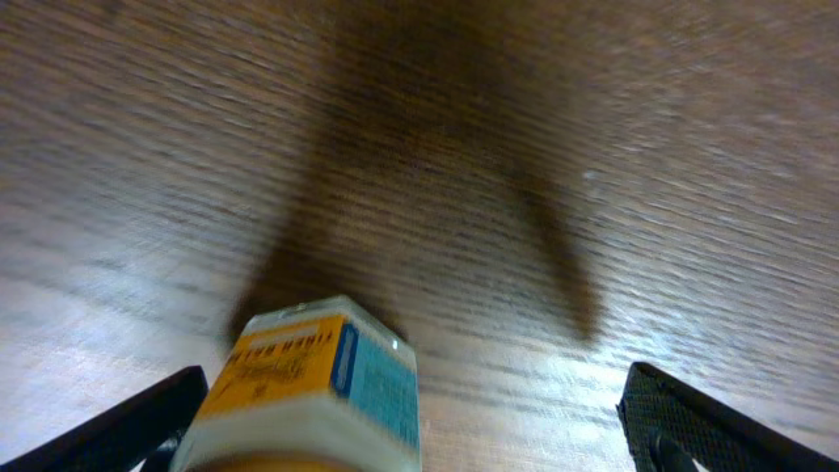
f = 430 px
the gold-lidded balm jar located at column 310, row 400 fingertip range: 3.3 centimeters
